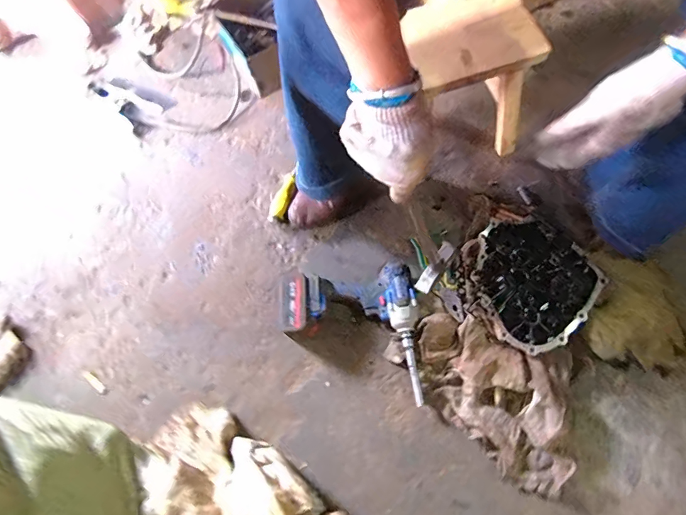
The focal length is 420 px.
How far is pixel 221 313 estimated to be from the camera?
0.852 meters

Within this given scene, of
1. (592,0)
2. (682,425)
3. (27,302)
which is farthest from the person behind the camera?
(592,0)

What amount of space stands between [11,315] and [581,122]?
103.3cm

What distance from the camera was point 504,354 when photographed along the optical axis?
0.726 meters

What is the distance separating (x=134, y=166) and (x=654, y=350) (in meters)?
1.113

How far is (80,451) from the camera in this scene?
0.645 metres

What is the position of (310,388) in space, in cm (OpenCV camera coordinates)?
(-5.9, 24.5, 78.5)

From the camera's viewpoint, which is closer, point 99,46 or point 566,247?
point 566,247

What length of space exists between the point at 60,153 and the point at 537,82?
3.960 feet

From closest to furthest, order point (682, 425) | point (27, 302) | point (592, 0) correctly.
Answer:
point (682, 425) < point (27, 302) < point (592, 0)

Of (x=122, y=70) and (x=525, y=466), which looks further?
(x=122, y=70)

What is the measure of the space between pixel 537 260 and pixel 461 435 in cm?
34.9

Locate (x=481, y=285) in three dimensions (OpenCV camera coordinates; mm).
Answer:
(263, 53, 774)

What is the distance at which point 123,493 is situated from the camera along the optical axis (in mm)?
657

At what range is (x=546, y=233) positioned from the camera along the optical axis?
0.782 meters

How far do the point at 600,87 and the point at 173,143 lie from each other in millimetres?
875

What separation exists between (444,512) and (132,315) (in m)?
0.685

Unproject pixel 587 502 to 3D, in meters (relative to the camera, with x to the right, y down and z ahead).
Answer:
(0.418, 0.418, 0.684)

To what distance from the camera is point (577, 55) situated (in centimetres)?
103.2

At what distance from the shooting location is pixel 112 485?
0.653 meters

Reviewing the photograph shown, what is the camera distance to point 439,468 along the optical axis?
708 mm

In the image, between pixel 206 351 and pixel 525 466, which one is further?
pixel 206 351

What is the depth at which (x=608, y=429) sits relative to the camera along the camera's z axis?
73.3cm
